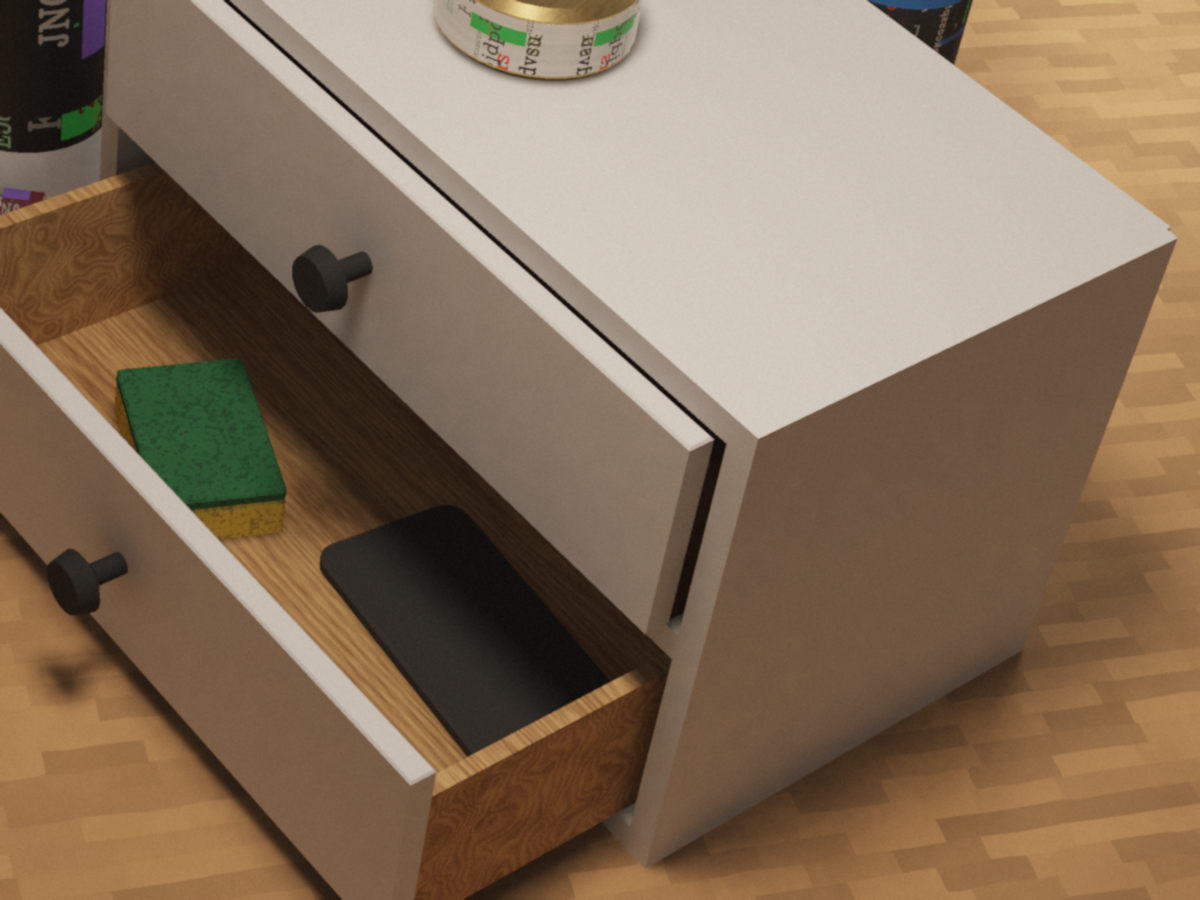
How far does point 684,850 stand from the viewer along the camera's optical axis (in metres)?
1.158

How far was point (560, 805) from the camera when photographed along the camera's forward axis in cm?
111.1

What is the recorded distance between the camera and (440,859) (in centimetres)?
107.1

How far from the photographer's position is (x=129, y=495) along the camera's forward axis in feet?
3.647

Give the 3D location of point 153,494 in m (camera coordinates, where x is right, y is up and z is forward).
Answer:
(-0.177, -0.018, 1.103)

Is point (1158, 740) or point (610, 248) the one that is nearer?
point (610, 248)

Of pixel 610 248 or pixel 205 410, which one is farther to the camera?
pixel 205 410

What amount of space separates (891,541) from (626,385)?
0.153 metres

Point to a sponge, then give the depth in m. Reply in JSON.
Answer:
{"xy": [205, 442], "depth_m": 1.231}

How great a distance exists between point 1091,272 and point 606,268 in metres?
0.195

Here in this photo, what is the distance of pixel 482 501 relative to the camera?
1270mm

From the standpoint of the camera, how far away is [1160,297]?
4.894 feet

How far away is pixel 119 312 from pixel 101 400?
0.204 ft

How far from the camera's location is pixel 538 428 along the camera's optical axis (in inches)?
42.16

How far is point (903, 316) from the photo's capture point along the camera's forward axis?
1.051m

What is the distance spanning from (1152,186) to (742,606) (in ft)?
1.990

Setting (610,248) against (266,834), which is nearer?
(610,248)

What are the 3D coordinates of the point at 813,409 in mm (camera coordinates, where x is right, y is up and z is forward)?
(77, 15, 1002)
